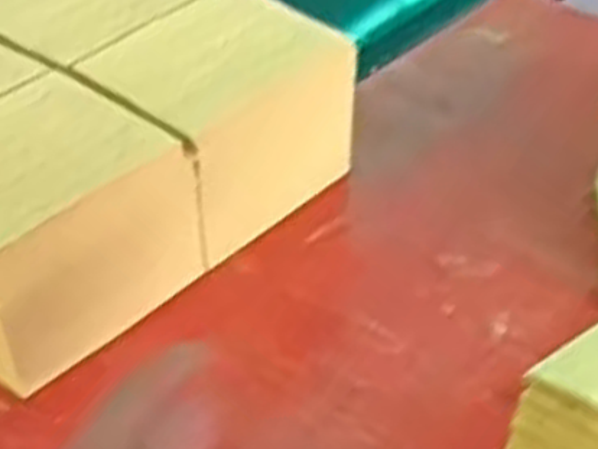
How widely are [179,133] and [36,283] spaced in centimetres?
13.1

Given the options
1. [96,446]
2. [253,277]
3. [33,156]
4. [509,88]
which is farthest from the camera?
[509,88]

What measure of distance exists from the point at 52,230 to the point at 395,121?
36.8 centimetres

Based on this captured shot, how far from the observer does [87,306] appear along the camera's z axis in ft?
2.291

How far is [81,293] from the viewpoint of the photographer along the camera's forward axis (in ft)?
2.272

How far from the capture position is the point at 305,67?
76.8 cm

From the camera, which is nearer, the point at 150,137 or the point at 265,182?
the point at 150,137

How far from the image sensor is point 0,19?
80.8cm

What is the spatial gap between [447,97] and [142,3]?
29.2cm

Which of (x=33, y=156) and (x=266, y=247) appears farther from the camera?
(x=266, y=247)

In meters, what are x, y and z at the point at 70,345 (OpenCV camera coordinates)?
(-0.145, 0.077, 0.700)

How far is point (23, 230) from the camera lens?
0.631 metres

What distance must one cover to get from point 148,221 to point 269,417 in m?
0.147

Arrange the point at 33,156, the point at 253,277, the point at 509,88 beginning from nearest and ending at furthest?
the point at 33,156
the point at 253,277
the point at 509,88

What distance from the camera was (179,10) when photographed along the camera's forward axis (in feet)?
2.672

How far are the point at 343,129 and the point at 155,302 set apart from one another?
0.647 ft

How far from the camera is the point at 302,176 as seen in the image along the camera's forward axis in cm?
81.5

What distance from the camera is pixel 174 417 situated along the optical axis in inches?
17.78

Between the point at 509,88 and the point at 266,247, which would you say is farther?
the point at 509,88

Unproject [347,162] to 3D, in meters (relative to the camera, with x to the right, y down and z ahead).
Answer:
(0.037, -0.047, 0.857)

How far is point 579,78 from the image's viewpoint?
1.023m

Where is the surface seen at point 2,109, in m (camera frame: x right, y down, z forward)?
(-0.190, -0.074, 0.722)

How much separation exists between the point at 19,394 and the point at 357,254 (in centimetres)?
26.0
